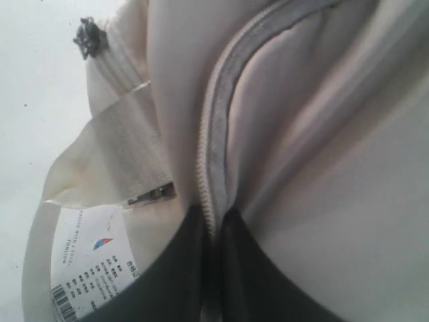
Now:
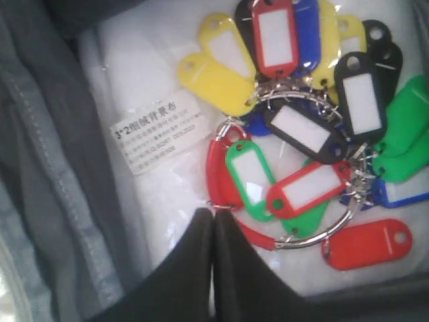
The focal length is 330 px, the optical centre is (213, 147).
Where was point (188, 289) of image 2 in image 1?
on the gripper
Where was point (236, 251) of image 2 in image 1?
on the gripper
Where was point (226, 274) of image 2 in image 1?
on the gripper
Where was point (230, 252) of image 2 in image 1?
on the gripper
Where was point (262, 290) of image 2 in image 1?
on the gripper
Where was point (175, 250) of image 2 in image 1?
on the gripper
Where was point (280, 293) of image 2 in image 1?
on the gripper
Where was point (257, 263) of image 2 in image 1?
on the gripper
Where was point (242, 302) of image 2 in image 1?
on the gripper
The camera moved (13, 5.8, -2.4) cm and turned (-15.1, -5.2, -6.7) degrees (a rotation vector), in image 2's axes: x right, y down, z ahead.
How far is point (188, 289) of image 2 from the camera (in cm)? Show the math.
Match in image 1: it moves with the camera, so can't triangulate
Depth ~ 6.9 cm
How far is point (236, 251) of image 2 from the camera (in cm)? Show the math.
Match in image 1: it moves with the camera, so can't triangulate
Depth ~ 8.8 cm
